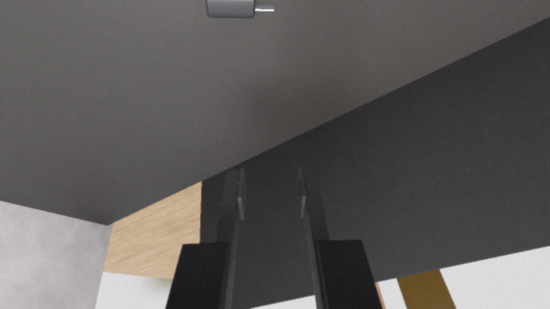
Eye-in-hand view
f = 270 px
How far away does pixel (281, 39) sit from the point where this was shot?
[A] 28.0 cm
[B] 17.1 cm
A
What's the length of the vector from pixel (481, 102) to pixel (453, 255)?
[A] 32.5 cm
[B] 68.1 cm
A
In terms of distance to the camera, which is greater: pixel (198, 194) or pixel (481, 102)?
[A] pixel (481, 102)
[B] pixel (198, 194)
B
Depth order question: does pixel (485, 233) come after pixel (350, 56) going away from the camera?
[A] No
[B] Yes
B
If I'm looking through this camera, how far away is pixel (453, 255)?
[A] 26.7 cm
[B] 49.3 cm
B
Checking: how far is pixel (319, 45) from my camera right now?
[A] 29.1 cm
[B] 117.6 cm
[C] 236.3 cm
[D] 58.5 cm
A
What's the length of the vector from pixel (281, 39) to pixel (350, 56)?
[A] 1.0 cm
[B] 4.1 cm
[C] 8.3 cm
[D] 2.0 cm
C
